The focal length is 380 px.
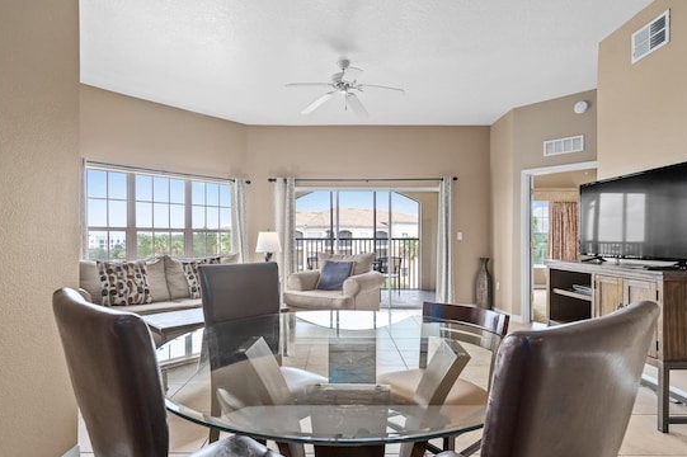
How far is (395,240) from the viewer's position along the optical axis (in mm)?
6448

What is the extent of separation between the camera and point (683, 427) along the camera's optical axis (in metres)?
2.28

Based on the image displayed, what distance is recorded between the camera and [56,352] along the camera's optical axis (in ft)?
5.82

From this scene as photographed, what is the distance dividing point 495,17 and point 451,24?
0.33m

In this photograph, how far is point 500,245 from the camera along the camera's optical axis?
217 inches

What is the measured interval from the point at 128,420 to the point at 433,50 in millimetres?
3627

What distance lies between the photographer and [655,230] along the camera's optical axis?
2615mm

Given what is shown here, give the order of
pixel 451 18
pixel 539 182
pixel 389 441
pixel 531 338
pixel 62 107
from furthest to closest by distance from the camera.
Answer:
pixel 539 182
pixel 451 18
pixel 62 107
pixel 389 441
pixel 531 338

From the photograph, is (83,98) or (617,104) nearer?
(617,104)

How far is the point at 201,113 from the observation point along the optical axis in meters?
5.39

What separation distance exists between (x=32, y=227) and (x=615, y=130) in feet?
13.4

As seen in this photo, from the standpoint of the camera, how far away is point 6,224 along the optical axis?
1.56m

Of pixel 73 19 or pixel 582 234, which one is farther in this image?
pixel 582 234

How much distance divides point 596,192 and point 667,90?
81 centimetres

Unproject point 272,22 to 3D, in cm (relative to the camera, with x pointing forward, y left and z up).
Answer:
(306, 56, 162)

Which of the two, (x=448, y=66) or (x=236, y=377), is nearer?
(x=236, y=377)

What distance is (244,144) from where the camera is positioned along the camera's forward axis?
5911 mm

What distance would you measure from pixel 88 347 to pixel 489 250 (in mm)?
5819

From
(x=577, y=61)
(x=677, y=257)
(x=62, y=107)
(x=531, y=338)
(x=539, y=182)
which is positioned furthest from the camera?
(x=539, y=182)

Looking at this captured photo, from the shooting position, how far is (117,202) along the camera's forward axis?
4.70 m

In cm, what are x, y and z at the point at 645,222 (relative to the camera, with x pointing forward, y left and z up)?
(269, -209, 4)

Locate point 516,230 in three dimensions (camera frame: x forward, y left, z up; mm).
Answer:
(5155, -2296, -32)

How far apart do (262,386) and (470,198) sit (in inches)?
203
